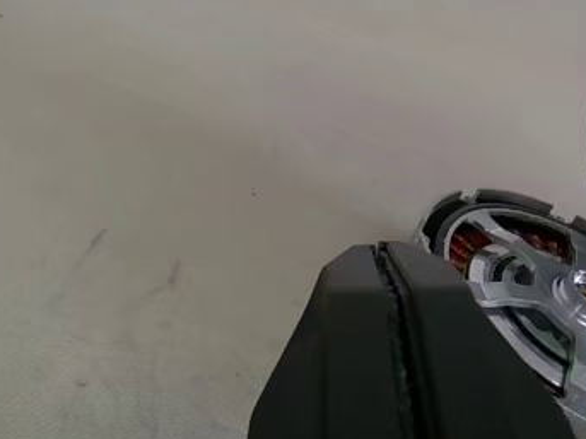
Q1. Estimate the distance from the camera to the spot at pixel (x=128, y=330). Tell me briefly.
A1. About 157mm from the camera.

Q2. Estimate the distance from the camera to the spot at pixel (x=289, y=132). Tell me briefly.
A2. About 257mm from the camera.

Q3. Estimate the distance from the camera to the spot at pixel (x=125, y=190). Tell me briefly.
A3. About 197mm from the camera.

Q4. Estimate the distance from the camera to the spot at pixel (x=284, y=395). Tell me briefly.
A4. About 67mm from the camera.

